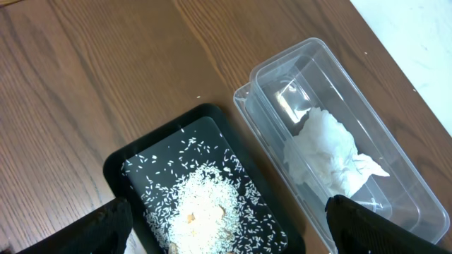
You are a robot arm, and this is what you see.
### hmm, the black tray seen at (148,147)... left of my hand or right?
[A] left
[B] right
A

### How far forward is the black tray, measured from the fingertips along where the gripper points?
[A] 0.382 meters
[B] 0.242 meters
B

